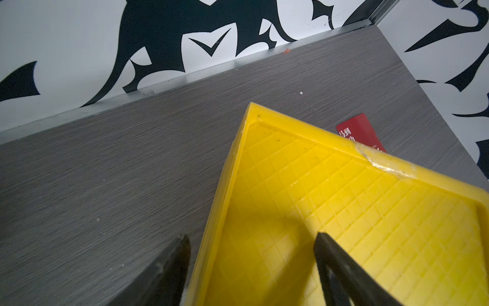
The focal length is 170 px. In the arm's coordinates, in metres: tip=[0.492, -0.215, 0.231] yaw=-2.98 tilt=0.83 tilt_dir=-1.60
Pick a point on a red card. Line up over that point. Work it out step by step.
Red card: at (355, 129)
Spot straight below the gripper: (249, 243)
Error right in the picture ≈ 0.306 m
Error up in the picture ≈ 0.190 m
Picture right, in the arm's axes = (cos(yaw), sin(yaw)) = (cos(-2.98), sin(-2.98)) = (-0.987, -0.161)
Picture up, in the arm's axes = (-sin(yaw), cos(yaw)) = (0.161, -0.987)
Move = error right × picture right + error up × picture up = 0.306 × (-0.987, -0.161) + 0.190 × (0.161, -0.987) = (-0.271, -0.237) m
New position = tip + move = (0.492, -0.215) + (-0.271, -0.237) = (0.221, -0.452) m
Distance to move = √((-0.271)² + (-0.237)²) = 0.360 m
Lined up already (within 0.02 m)? 0.360 ≥ 0.02, so no
